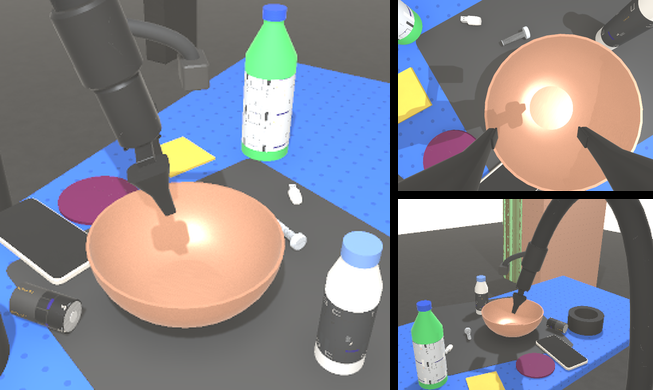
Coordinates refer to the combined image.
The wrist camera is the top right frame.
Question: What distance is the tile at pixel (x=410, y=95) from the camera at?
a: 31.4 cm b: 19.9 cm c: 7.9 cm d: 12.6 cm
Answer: b

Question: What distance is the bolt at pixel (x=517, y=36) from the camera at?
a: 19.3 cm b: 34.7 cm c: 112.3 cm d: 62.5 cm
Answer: a

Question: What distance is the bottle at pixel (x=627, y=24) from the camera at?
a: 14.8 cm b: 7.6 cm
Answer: a

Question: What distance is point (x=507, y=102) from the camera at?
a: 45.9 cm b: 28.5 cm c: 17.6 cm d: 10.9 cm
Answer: c

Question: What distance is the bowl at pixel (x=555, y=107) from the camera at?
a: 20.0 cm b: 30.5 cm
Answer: a

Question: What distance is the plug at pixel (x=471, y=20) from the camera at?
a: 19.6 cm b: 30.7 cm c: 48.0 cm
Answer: a

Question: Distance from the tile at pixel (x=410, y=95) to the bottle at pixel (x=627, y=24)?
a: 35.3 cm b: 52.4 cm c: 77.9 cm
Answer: a

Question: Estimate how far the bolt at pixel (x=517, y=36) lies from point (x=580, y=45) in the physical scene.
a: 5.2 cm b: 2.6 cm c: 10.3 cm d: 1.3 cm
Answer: c

